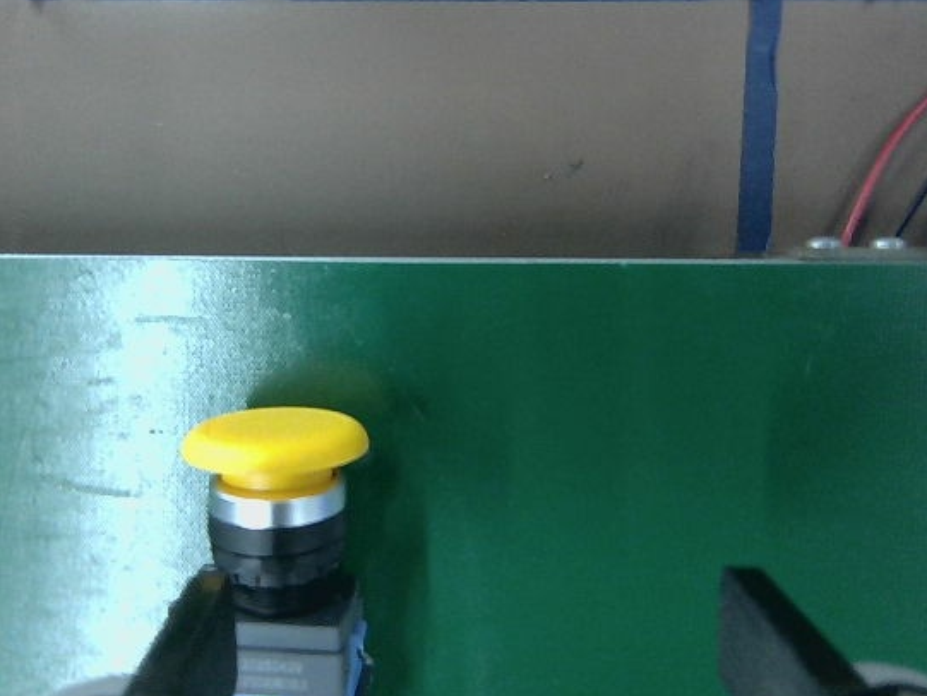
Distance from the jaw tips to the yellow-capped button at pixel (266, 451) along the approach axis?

0.011m.

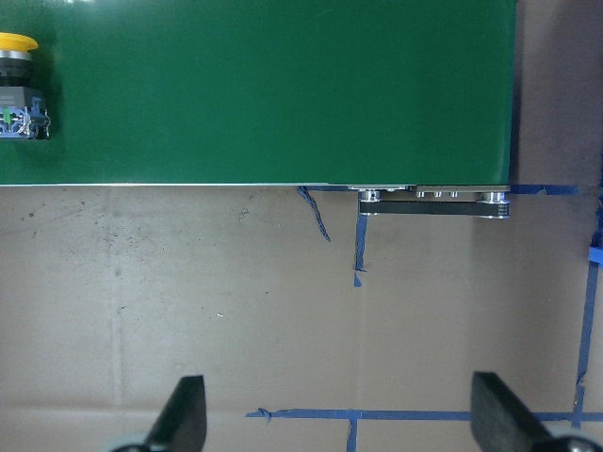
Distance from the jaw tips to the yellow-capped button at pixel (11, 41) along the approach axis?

0.191m.

